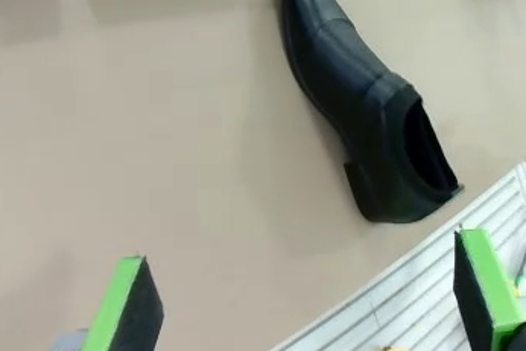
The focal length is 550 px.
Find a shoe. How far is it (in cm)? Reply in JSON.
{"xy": [397, 170], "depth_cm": 48.6}
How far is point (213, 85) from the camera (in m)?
0.477
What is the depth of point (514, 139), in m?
0.794
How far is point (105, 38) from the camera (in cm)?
42.1
